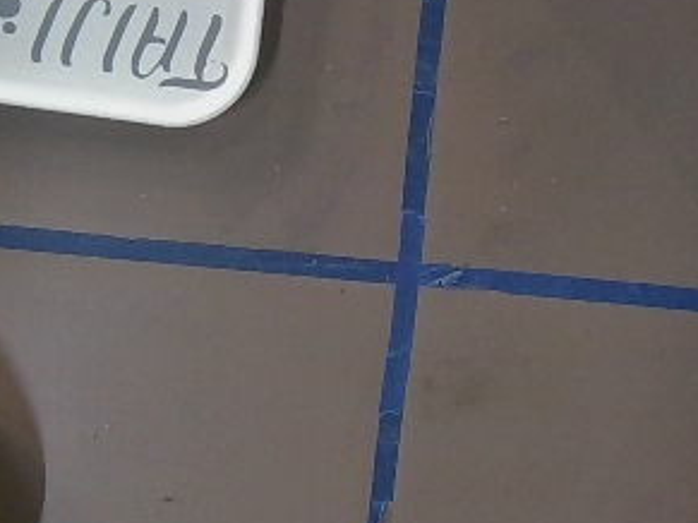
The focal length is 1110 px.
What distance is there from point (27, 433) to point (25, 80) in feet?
0.50

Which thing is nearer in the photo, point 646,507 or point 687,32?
point 687,32

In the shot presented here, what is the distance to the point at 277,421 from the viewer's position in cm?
48.6

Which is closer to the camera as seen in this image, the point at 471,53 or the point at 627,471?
the point at 471,53

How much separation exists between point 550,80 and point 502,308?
0.10m

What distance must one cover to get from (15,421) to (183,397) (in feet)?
0.24

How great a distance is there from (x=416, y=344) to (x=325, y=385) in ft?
0.14

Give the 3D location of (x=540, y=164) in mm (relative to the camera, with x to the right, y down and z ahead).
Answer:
(82, -41, 470)

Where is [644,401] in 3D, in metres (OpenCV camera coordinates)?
(0.129, 0.061, 0.487)

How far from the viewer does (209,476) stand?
489mm

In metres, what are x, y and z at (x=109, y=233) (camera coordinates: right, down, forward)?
(-0.102, -0.012, 0.471)

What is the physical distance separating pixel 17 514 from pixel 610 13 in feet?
1.10

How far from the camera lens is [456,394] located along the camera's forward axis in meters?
0.48

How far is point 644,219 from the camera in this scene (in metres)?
0.47

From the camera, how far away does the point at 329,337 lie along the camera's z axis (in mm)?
480

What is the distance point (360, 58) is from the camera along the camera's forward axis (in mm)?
461

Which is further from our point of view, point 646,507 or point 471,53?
point 646,507

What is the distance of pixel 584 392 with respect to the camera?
1.594 feet

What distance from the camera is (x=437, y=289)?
477 millimetres

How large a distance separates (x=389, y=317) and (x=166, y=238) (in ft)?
0.33

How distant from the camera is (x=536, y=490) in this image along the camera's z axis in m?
0.49
